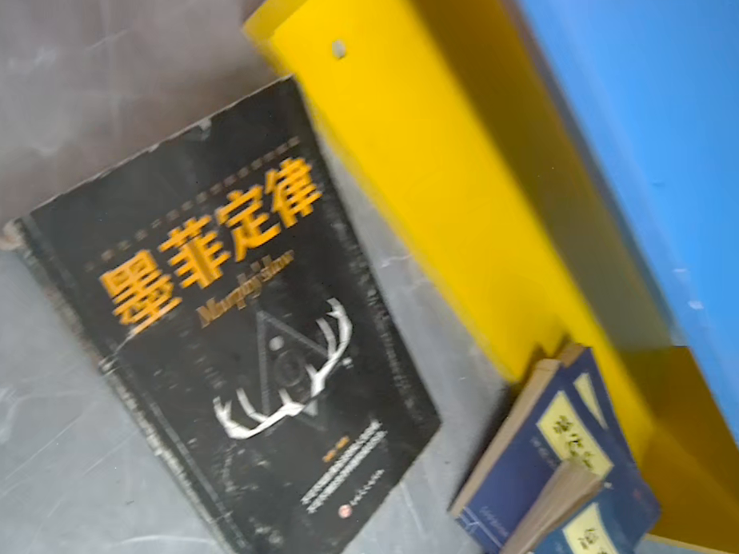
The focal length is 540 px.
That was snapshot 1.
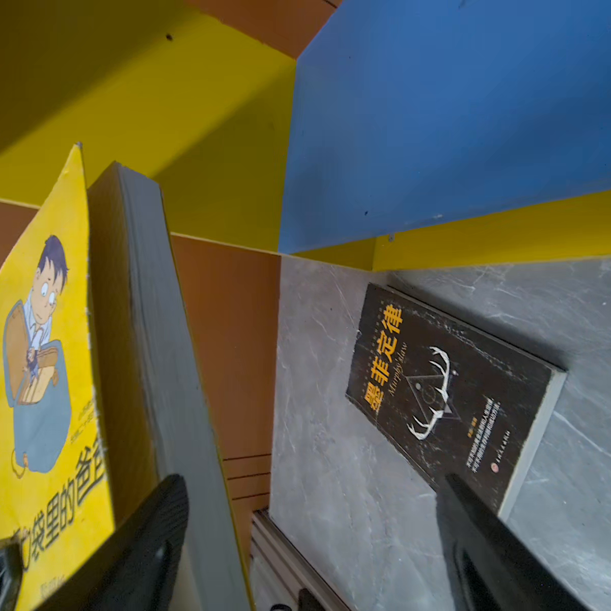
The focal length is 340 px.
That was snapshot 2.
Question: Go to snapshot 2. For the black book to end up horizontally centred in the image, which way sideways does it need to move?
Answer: left

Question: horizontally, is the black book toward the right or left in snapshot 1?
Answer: left

